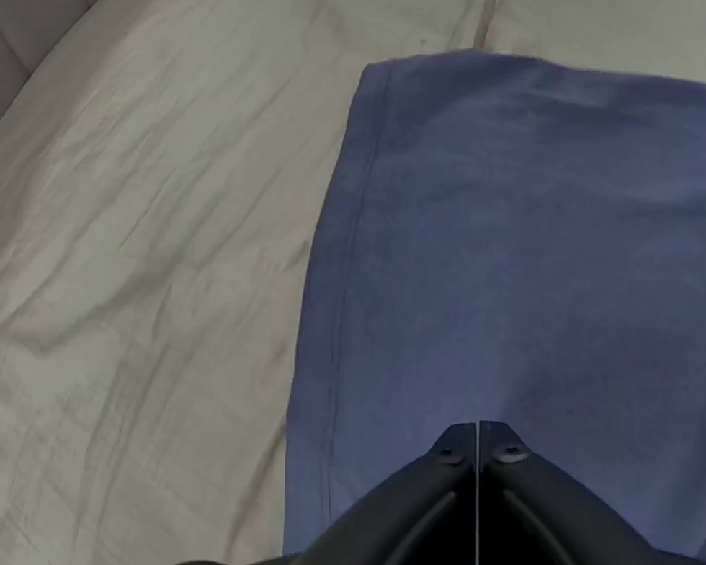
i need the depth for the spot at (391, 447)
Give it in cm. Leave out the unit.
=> 13.7
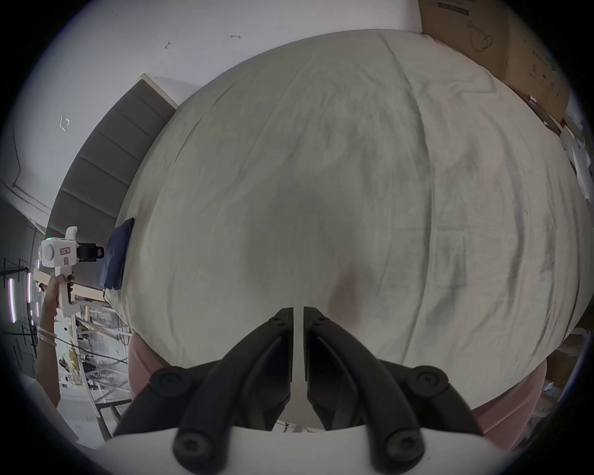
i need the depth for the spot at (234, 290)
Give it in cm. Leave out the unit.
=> 16.6
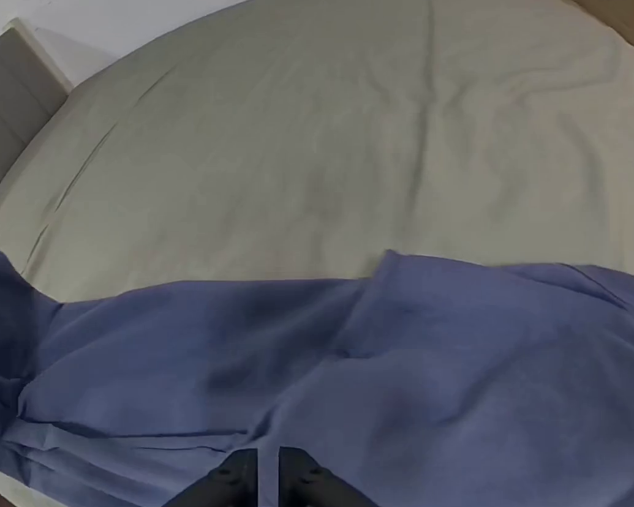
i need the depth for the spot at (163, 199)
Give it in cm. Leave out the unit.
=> 33.2
